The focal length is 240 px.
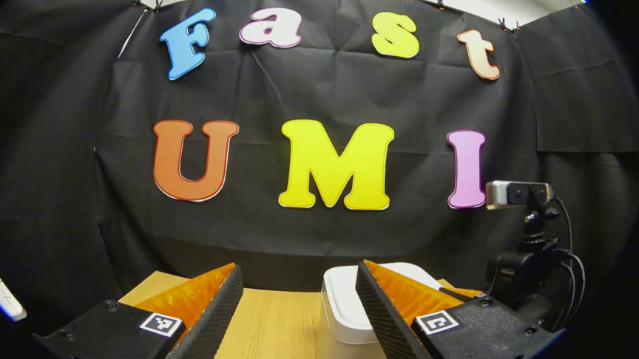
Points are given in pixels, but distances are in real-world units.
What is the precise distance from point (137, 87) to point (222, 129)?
0.368m

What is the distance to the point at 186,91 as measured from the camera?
0.597 m

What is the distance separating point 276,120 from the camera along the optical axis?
2.095ft

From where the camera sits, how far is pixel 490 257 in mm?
633

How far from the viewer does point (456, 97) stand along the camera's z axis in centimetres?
69.2

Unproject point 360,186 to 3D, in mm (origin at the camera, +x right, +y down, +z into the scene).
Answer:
(119, 24, 675)

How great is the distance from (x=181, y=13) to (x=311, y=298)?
1.207m

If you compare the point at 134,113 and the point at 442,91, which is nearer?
the point at 134,113

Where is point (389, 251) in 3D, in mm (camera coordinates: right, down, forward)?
(227, 264, 708)

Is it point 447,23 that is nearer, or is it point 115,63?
point 115,63

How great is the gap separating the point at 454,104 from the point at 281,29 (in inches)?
25.86

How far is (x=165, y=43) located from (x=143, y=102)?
0.269 metres

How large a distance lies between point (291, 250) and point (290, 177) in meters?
0.241

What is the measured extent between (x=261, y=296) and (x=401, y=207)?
0.517 m

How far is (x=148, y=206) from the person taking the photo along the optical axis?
1.924 ft

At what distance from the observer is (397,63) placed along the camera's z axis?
66.5 cm

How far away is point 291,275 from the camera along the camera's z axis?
26.25 inches

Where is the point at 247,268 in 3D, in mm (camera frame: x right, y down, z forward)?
(-212, 308, 644)

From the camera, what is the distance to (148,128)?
22.72 inches

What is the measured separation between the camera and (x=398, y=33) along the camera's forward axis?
0.652 meters
